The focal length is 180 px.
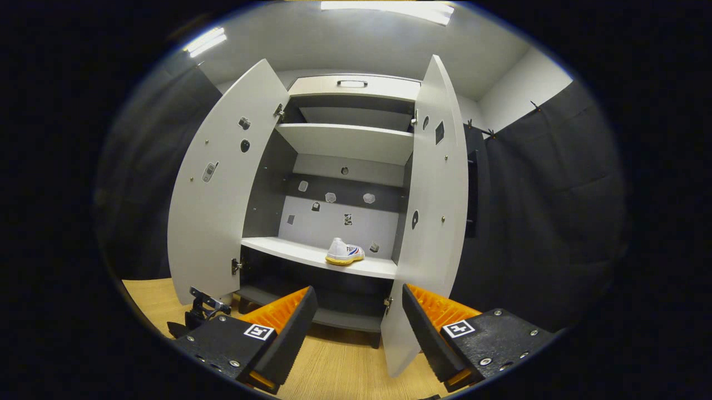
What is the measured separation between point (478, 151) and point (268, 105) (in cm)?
128.7

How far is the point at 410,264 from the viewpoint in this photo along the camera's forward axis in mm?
322

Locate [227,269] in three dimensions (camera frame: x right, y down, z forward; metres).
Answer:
(-0.387, 0.220, 0.391)

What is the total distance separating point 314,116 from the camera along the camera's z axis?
719 millimetres

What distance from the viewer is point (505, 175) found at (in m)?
0.83

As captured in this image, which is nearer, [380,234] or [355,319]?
[355,319]

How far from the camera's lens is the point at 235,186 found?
0.41 m

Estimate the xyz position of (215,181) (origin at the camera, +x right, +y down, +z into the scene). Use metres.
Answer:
(-0.343, -0.062, 0.327)

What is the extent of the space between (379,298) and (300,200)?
0.58m

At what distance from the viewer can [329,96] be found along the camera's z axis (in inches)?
21.90

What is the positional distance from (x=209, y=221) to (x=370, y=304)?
59.8 centimetres

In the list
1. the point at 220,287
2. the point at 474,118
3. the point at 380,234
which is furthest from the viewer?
the point at 474,118

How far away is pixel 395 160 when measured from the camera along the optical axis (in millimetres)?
720

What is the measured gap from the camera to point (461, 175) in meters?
0.19

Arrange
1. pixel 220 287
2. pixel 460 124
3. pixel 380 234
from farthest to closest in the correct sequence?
pixel 380 234
pixel 220 287
pixel 460 124

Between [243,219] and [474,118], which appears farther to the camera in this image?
[474,118]

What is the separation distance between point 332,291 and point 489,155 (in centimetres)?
139.7

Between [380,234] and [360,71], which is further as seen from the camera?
[360,71]

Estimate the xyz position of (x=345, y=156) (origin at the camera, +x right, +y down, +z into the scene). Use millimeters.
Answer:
(-55, -245, 772)

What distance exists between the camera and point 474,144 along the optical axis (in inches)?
40.47

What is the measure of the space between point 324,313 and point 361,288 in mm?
254

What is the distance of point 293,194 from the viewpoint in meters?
0.78

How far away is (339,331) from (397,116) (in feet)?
3.13
